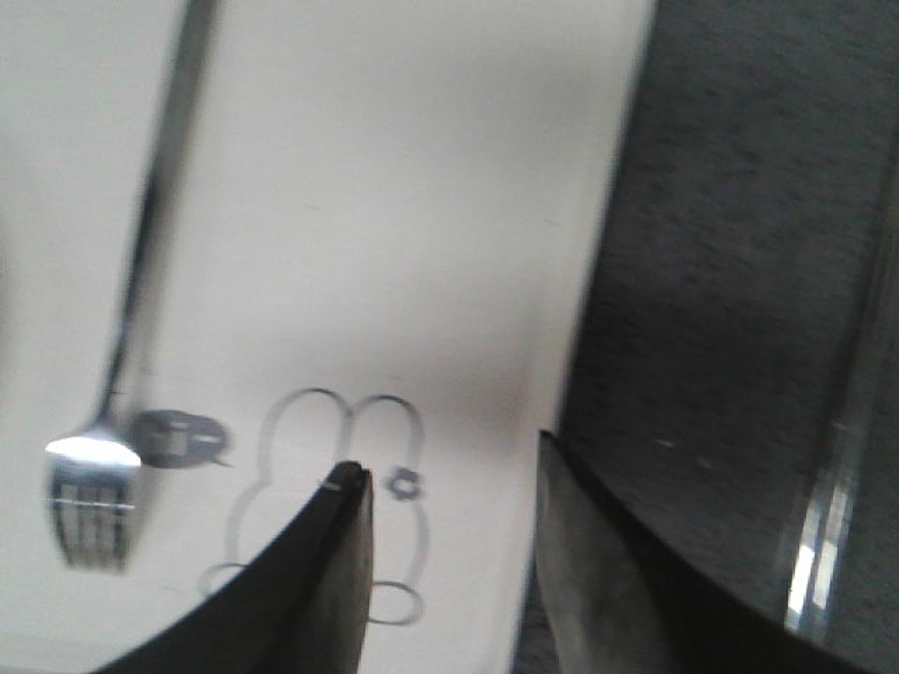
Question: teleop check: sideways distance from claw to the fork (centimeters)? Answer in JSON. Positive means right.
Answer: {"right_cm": -10.3}

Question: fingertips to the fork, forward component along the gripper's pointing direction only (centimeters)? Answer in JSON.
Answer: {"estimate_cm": 7.3}

